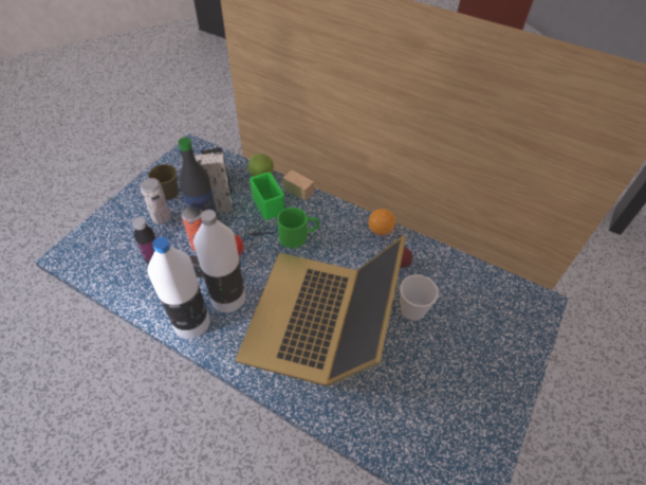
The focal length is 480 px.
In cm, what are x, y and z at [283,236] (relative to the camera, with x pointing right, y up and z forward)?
(-10.6, 1.5, 129.6)

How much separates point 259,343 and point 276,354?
0.049 meters

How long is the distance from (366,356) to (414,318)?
0.257 meters

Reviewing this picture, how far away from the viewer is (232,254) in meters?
1.045

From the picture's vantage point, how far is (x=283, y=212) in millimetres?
1311

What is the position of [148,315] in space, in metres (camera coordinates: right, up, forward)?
(-0.432, -0.180, 1.183)

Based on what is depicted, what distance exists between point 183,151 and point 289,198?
387 millimetres

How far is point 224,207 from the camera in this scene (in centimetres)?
138.7

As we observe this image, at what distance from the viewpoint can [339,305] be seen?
1198 millimetres

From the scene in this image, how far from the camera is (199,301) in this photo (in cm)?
107.3

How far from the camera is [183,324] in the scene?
3.582 ft

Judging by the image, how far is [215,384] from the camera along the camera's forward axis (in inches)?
80.84

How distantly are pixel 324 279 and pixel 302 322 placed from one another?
0.454 ft

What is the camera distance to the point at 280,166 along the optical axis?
75.76 inches

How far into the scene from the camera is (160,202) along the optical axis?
1.309 m

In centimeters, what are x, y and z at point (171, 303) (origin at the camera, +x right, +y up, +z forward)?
(-32.3, -13.1, 102.1)

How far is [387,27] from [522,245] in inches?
31.30

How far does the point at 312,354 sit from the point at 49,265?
29.46 inches
